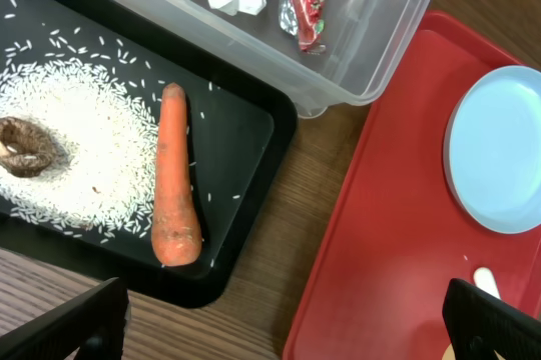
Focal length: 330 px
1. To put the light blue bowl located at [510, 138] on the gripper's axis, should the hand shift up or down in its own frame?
down
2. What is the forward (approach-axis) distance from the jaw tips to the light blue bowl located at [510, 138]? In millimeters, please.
roughly 290 mm
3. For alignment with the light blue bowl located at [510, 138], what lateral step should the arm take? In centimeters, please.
25.8 cm to the right
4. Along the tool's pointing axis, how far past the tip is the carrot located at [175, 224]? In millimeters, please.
roughly 136 mm
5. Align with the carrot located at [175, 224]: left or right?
left
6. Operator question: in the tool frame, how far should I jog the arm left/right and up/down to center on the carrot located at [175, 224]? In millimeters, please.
86 mm to the left, 66 mm down
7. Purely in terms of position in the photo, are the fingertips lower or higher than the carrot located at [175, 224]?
lower
